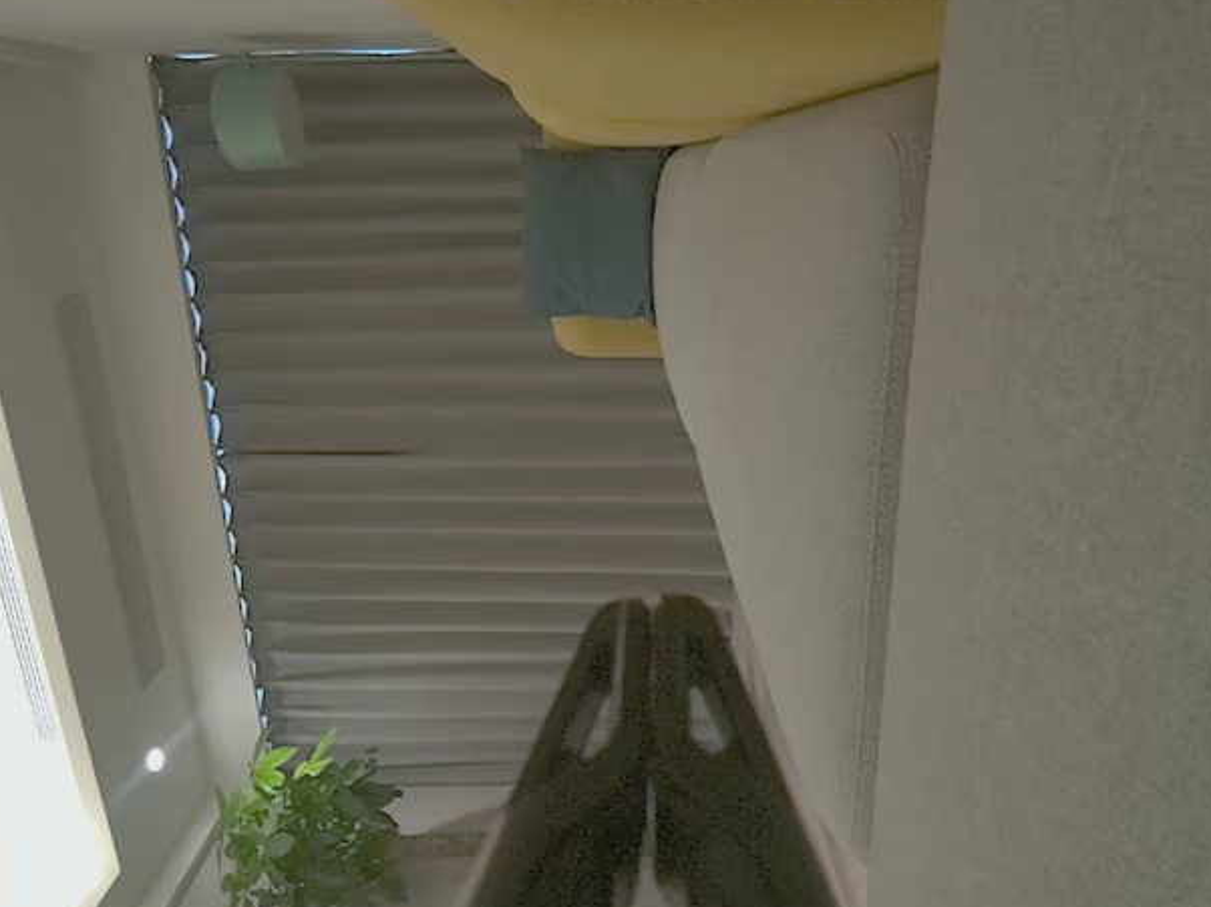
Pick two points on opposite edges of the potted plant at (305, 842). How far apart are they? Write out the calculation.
True span ≈ 70.1 cm
Opposite edges: (227, 905), (381, 782)
Apparent span = √((381 − 227)² + (905 − 782)²) = 197 px
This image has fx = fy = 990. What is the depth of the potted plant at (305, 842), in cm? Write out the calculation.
Depth = focal length × true span ÷ apparent span = 990 × 70.1 ÷ 197 = 352.3 cm
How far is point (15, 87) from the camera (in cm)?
313.8
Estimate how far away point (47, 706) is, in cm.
323.6
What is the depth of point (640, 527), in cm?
407.8
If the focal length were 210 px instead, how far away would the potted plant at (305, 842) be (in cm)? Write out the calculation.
Depth = focal length × true span ÷ apparent span = 210 × 70.1 ÷ 197 = 74.7 cm
